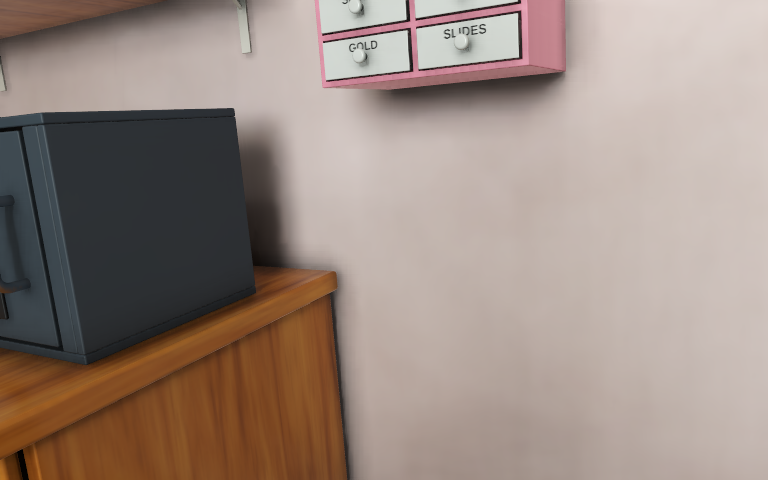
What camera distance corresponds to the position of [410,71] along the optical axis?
0.606m

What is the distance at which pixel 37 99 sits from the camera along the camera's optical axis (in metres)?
1.095

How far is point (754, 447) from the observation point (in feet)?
2.095

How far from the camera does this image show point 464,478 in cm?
82.2

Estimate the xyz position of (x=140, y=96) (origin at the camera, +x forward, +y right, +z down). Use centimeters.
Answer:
(96.8, -39.4, -23.2)

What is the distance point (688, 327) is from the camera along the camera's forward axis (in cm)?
64.5

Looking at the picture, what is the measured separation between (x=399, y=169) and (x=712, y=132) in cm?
35.4

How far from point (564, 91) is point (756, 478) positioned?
466 mm

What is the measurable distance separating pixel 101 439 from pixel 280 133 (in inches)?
18.43

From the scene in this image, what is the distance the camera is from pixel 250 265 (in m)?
0.746

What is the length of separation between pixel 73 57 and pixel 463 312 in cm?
79.5

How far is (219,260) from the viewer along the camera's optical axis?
0.699 m

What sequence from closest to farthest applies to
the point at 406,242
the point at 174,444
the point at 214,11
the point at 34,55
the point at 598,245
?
the point at 174,444
the point at 598,245
the point at 406,242
the point at 214,11
the point at 34,55

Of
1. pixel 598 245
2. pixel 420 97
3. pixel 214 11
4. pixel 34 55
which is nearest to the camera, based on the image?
pixel 598 245

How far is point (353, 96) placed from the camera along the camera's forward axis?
30.80 inches

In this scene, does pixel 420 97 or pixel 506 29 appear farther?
pixel 420 97

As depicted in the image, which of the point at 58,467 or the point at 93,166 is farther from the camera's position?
the point at 93,166

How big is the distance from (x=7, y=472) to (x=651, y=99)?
0.682m

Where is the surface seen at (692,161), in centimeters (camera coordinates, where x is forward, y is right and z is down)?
(61.1, 31.5, -8.0)

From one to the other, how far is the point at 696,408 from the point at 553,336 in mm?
168

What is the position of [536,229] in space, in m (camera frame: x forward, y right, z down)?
(0.703, 0.179, -0.012)

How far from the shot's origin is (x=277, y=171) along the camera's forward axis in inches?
34.12

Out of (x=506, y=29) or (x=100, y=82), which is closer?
(x=506, y=29)
